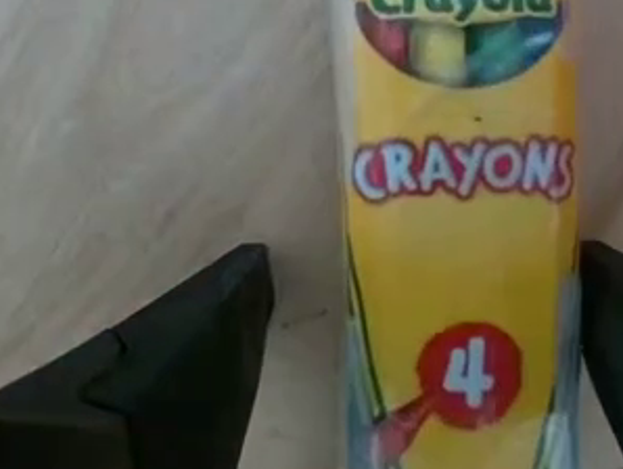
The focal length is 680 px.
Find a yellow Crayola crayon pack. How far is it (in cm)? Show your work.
Pixel: (460, 216)
Endpoints: (344, 220), (578, 216)
Span in pixels = √((578 − 344)² + (220 − 216)²) = 234 px
True span ≈ 3.0 cm
Distance from the camera = focal length × true span ÷ span in pixels = 680 × 3.0 ÷ 234 = 8.7 cm
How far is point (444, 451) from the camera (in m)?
0.087
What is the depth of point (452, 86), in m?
0.084
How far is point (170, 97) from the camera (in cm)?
10.3
